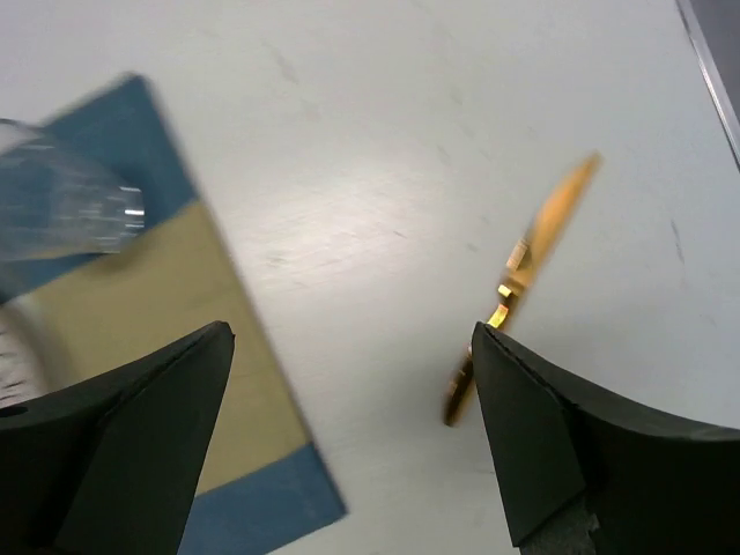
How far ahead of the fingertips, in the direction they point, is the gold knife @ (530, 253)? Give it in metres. 0.136 metres
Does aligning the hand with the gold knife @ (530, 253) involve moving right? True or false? true
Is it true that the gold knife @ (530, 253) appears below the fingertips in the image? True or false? false
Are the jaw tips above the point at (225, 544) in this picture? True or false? true
